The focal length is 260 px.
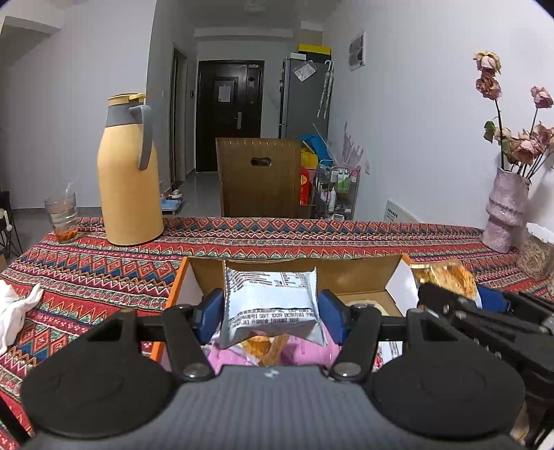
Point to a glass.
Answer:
[64, 217]

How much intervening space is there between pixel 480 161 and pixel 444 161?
0.796 feet

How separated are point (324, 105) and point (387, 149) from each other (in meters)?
1.53

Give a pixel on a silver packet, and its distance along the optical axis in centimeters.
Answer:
(271,304), 13.5 centimeters

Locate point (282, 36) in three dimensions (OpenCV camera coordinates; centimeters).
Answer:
(15.8, -329.9, 348.7)

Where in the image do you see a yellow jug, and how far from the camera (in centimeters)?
(127, 173), 42.9 centimeters

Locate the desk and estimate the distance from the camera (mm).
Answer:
(103,270), 391 mm

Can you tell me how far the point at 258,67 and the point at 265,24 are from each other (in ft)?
2.90

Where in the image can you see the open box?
[391, 280]

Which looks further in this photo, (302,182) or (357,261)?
(302,182)

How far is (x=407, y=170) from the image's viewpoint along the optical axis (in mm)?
1312

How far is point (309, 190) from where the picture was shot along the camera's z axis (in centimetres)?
196.7

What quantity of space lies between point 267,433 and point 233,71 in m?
4.92

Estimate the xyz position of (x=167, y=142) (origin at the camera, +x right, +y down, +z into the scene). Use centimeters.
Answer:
(-138.7, -116.2, 306.4)

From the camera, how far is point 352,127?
2.10 metres

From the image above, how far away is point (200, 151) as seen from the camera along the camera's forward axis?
449.7cm

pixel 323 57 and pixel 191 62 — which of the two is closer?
pixel 323 57

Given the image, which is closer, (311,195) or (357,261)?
(357,261)

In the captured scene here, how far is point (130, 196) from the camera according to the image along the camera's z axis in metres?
0.45

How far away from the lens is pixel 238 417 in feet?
0.14

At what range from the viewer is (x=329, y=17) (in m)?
2.44

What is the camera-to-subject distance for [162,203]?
2.60m
